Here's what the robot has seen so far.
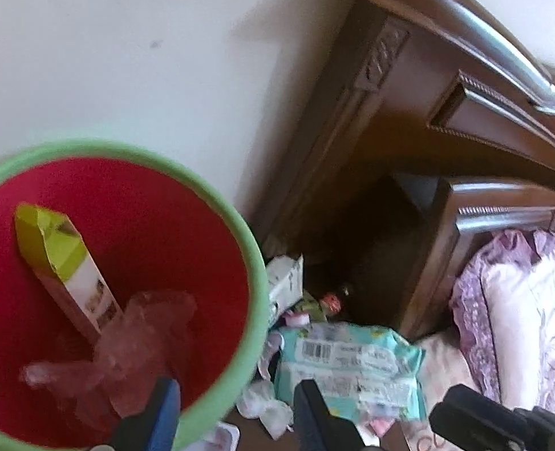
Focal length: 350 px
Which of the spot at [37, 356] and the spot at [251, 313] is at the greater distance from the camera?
spot at [37, 356]

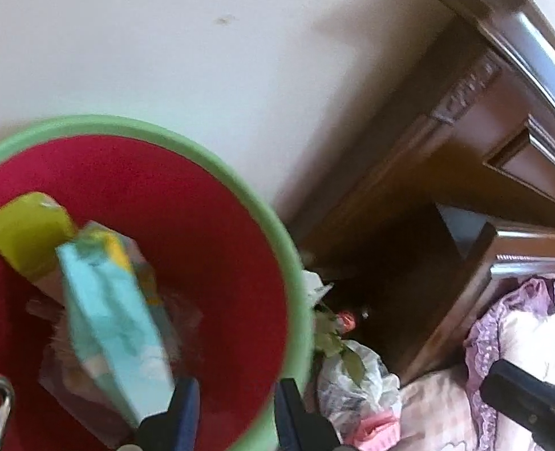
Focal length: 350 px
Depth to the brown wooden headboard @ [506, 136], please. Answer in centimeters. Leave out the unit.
29.8

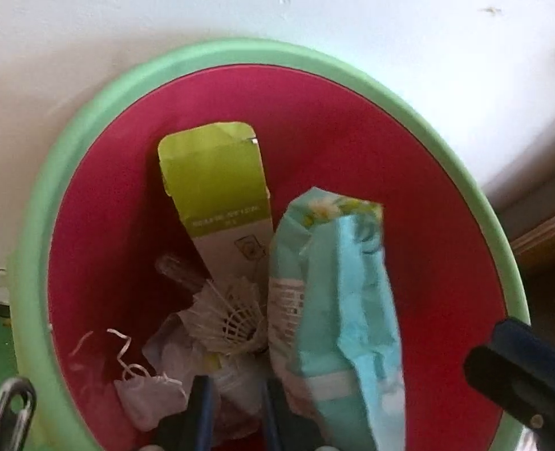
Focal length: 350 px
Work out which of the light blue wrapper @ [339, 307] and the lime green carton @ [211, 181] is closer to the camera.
light blue wrapper

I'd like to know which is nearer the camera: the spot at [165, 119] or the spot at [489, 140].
spot at [165, 119]

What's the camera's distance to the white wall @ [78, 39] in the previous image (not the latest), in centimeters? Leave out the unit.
16.2

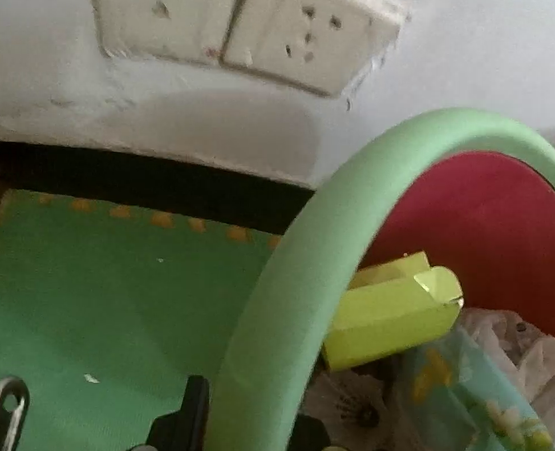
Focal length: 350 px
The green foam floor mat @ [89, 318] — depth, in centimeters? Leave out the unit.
35.3

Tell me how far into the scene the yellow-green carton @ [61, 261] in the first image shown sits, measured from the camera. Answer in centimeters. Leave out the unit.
23.8

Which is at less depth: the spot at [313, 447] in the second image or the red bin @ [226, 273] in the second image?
spot at [313, 447] in the second image

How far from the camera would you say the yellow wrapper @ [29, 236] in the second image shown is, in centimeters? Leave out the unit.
19.3

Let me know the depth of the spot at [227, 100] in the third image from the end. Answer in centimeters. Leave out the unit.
24.5

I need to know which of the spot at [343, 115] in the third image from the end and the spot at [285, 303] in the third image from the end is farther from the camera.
spot at [343, 115] in the third image from the end

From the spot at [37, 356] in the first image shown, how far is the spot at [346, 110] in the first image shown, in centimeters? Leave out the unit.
37.8

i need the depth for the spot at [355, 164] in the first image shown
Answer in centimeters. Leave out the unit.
39.0

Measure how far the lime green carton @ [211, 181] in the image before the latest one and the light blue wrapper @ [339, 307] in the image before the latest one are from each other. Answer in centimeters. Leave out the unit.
9.8

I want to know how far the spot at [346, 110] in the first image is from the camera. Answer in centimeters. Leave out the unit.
30.1

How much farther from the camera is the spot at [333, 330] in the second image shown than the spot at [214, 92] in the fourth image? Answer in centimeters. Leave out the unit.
21.5

